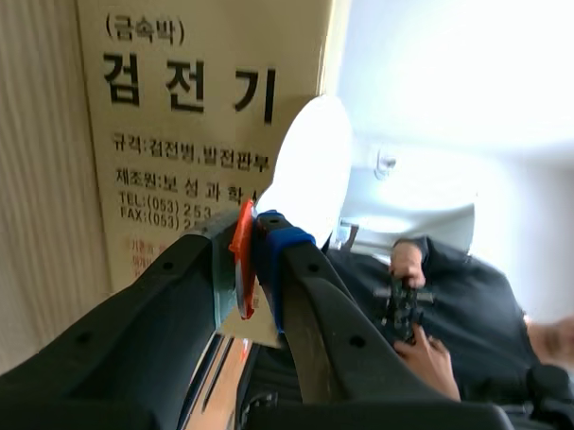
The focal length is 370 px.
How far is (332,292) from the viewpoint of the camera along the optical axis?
7.5 centimetres

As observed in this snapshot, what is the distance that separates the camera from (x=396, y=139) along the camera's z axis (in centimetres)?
269.1

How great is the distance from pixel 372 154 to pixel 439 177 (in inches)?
20.14

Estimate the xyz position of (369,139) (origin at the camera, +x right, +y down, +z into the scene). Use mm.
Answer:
(622, -572, 2801)

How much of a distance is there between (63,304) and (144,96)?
103 mm

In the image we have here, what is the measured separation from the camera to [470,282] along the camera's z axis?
39.38 inches

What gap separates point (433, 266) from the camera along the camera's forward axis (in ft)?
3.399

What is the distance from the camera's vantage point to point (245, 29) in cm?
13.3

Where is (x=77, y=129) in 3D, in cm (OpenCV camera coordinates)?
(-9.1, -3.7, 15.9)

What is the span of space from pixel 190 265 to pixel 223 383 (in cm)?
52.2

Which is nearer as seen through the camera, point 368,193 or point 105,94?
point 105,94

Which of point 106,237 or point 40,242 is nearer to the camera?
point 40,242

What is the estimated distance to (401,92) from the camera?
2.093 metres

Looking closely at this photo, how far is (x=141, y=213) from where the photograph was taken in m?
0.178

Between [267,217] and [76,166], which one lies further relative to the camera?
[76,166]

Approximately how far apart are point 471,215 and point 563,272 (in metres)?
0.680

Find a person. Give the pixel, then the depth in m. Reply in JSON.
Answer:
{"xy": [469, 312], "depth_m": 0.956}

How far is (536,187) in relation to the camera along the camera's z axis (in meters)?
2.578
